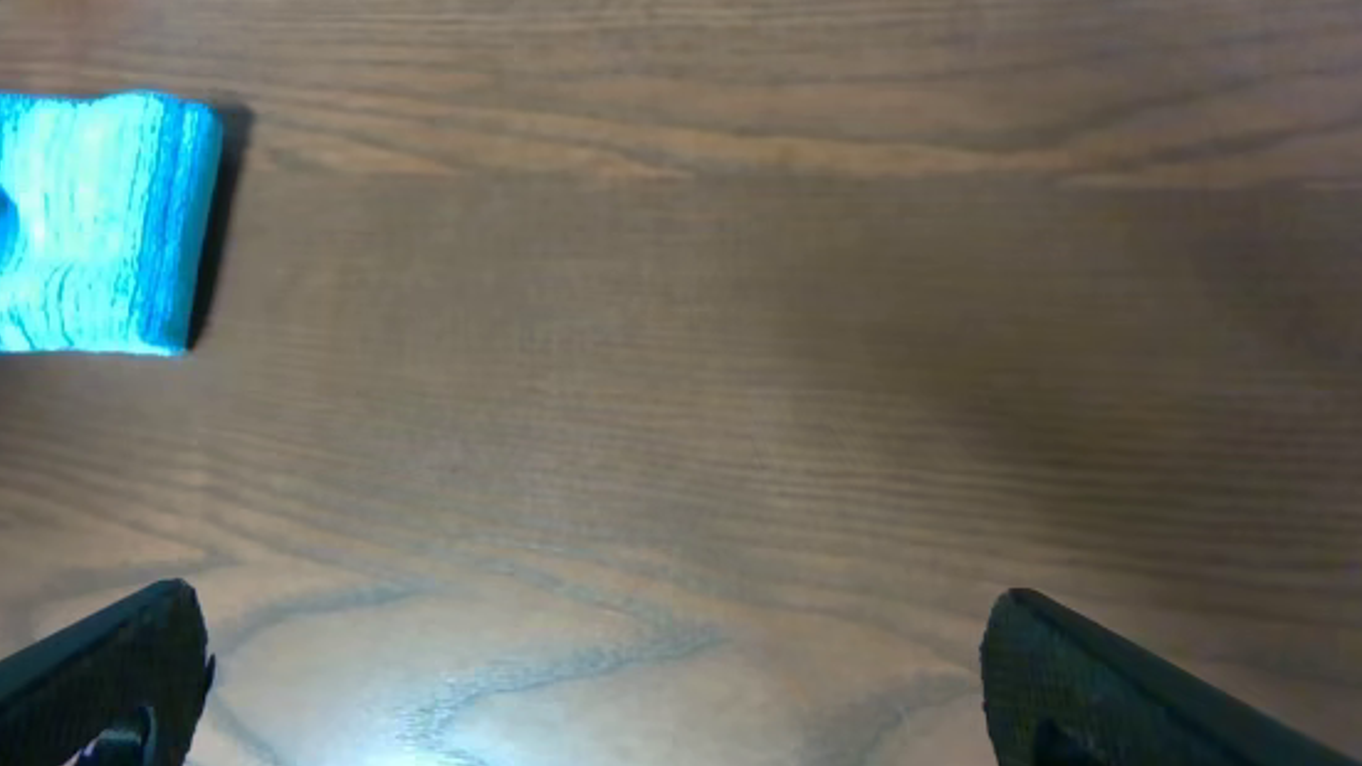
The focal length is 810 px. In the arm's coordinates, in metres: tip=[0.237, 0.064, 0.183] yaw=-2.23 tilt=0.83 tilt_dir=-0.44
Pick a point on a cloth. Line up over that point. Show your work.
Cloth: pixel (40, 263)
Going straight down, the gripper lands at: (721, 665)
Error right in the picture: about -0.285 m
Error up in the picture: about 0.165 m
Picture right, in the arm's axes = (cos(yaw), sin(yaw)) = (cos(-2.23), sin(-2.23)) = (-0.612, -0.790)
Picture up, in the arm's axes = (-sin(yaw), cos(yaw)) = (0.790, -0.612)
Move = error right * picture right + error up * picture up = -0.285 * (-0.612, -0.790) + 0.165 * (0.790, -0.612) = (0.305, 0.124) m
Goal = tip + move = (0.237, 0.064) + (0.305, 0.124) = (0.542, 0.188) m
Length of the move = sqrt(0.305^2 + 0.124^2) = 0.329 m
Lined up before moving (within 0.02 m)? 0.329 >= 0.02, so no
